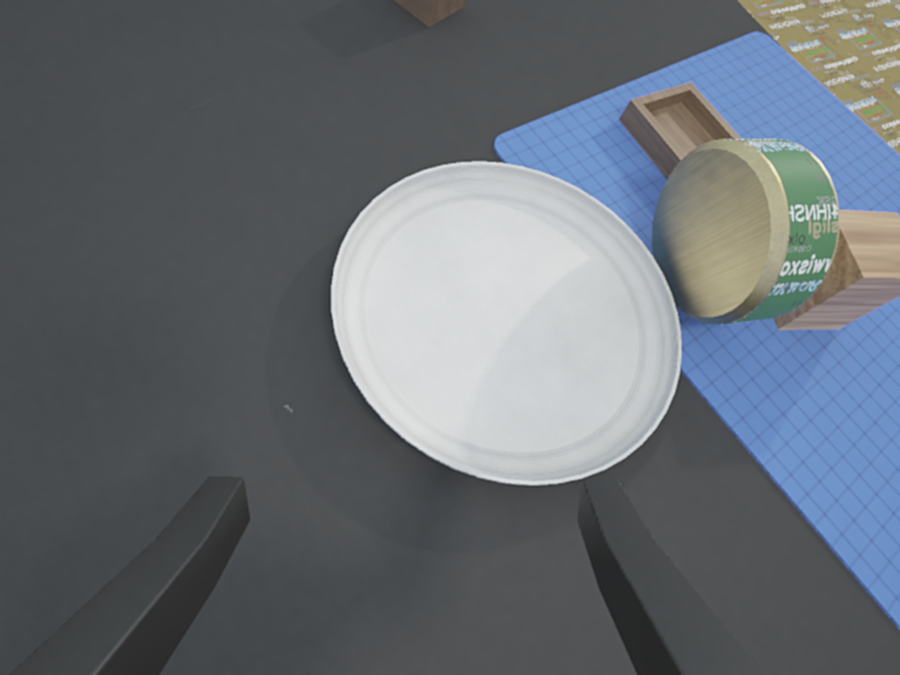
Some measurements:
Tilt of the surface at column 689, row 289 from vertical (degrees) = 0
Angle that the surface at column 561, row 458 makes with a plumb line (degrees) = 69
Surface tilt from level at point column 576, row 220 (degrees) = 21
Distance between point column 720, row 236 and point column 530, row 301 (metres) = 0.090
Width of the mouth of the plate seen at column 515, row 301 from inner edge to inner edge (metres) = 0.163
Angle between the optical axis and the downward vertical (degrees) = 28
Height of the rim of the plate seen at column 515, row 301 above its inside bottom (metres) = 0.012
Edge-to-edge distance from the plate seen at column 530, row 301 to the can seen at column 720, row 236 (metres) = 0.006
